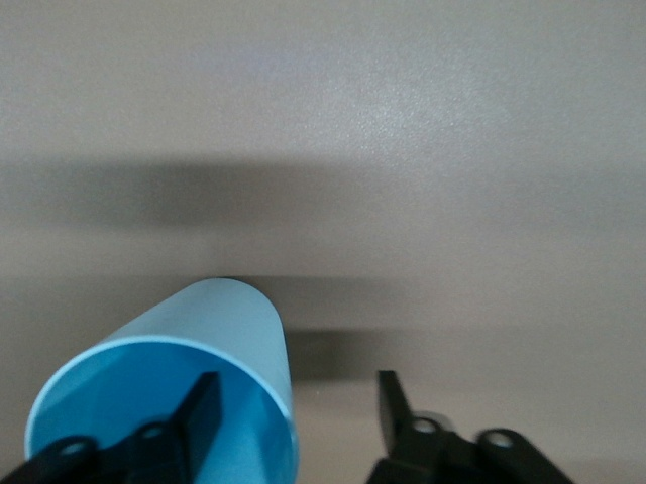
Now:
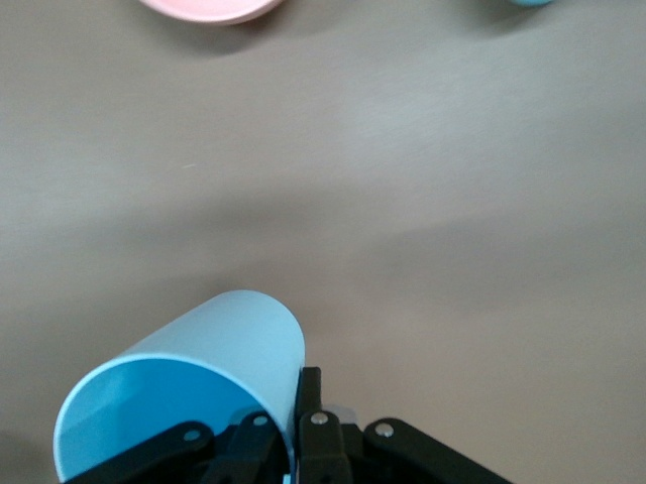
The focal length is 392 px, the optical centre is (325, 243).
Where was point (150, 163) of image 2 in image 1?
out of view
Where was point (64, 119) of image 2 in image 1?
out of view
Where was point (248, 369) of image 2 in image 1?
moved
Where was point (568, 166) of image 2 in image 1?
[364, 162]
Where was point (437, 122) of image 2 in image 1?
[140, 28]
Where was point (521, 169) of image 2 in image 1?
[283, 149]
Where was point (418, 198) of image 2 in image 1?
[99, 160]
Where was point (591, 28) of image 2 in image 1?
out of view
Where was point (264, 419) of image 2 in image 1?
on the gripper
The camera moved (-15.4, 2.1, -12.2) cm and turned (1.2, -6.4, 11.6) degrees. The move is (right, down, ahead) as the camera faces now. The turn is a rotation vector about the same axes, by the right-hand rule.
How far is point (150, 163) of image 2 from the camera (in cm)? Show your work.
Match in image 1: out of view, so can't triangulate
Depth by eye ≈ 29.7 cm
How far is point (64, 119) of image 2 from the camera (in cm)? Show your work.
Match in image 1: out of view, so can't triangulate
Depth by eye ≈ 29.1 cm
